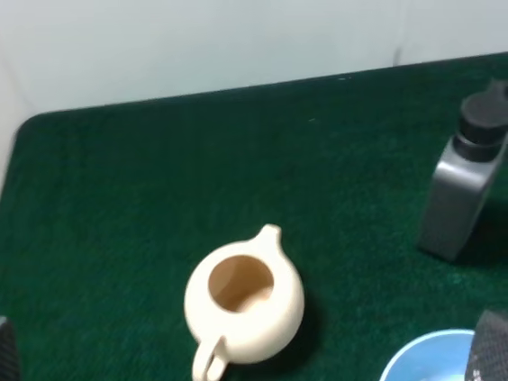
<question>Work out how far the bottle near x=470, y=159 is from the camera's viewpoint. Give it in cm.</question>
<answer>33.8 cm or so.</answer>
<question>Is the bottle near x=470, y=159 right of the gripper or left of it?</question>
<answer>Confirmed: right.</answer>
